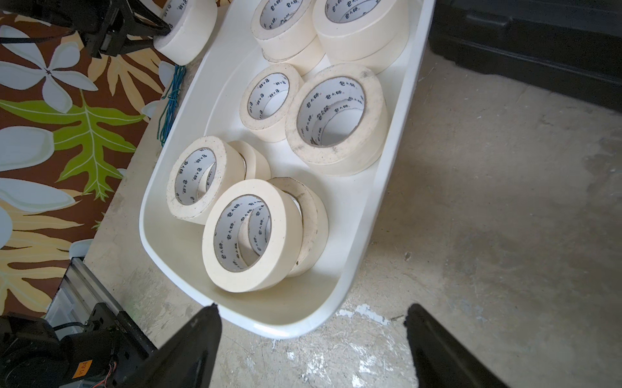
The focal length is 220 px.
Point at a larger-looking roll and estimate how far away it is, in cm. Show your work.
Position in the image: (357, 26)
Opposite edges: (316, 30), (398, 30)
Apparent size = 398 - 316 = 82 px
Actual size ≈ 10.2 cm
Distance = focal length * actual size / apparent size = 220 * 10.2 / 82 = 27.4 cm
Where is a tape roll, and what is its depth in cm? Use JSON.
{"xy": [273, 88], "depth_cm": 38.1}
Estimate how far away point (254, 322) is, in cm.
18.6
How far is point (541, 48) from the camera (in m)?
0.188
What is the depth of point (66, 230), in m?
0.525
